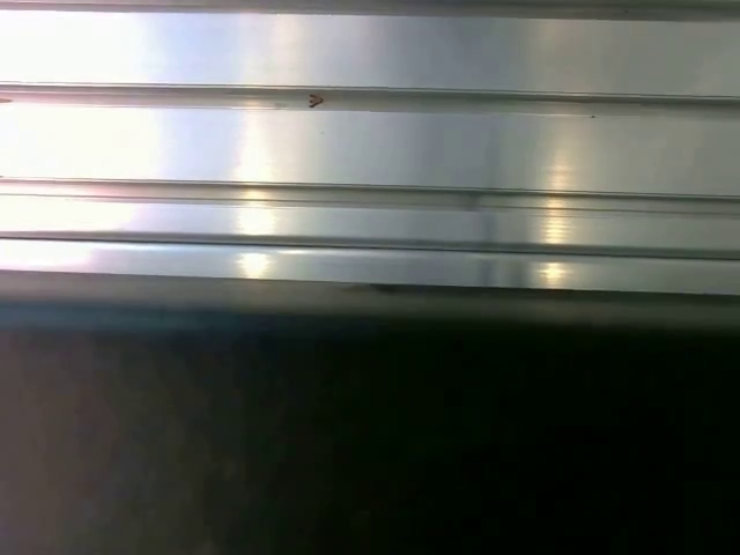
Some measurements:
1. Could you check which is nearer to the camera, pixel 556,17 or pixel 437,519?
pixel 437,519
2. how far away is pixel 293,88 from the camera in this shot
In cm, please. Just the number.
18.6
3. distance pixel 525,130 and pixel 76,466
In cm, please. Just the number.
21.3
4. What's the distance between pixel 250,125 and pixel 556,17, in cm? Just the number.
13.1
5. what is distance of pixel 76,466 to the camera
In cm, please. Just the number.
16.6
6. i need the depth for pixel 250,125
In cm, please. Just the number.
18.8
